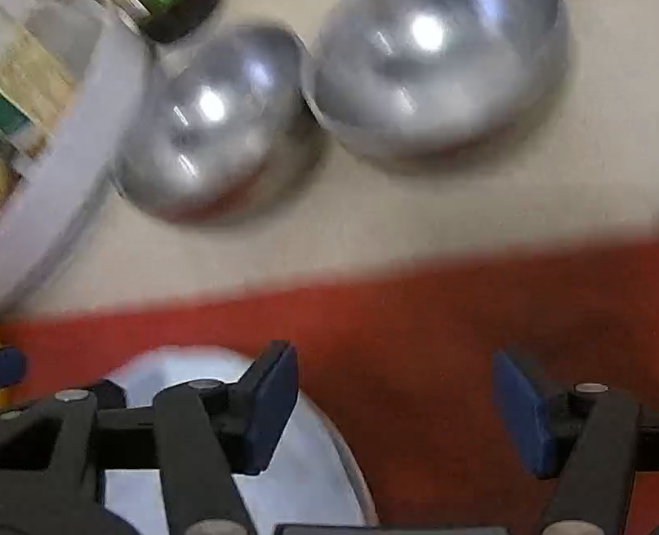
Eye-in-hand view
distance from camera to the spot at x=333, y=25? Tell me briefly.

About 0.249 m from the camera.

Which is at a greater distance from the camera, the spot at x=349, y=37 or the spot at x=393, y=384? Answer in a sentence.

I'd go with the spot at x=349, y=37.

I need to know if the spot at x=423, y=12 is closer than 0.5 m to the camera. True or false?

True.

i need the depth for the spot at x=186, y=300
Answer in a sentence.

It's 0.283 m away.

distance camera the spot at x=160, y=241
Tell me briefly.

Estimated at 0.315 m.

